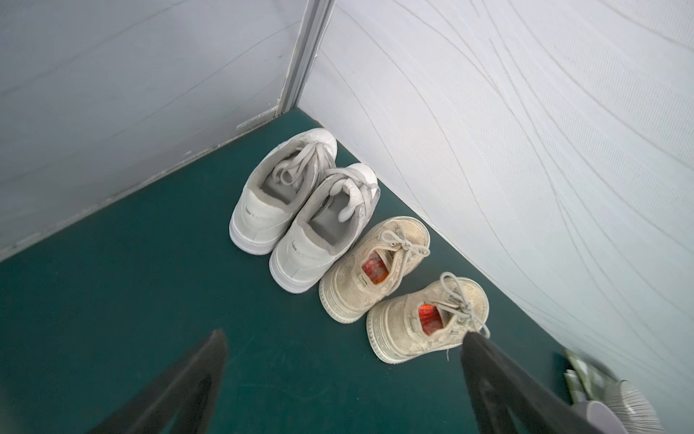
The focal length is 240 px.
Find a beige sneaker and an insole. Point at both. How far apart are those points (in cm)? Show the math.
Beige sneaker: at (367, 273), depth ≈ 32.3 cm
Insole: at (324, 222), depth ≈ 31.9 cm
Difference in the image plane ≈ 8.6 cm
Depth difference = 32.3 - 31.9 = 0.4 cm
Total distance = sqrt(difference in the image plane^2 + depth difference^2) = sqrt(8.6^2 + 0.4^2) = 8.6 cm
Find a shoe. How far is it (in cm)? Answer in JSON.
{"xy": [446, 302], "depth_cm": 34.2}
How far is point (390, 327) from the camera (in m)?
0.322
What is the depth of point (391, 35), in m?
0.416
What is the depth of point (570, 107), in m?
0.338
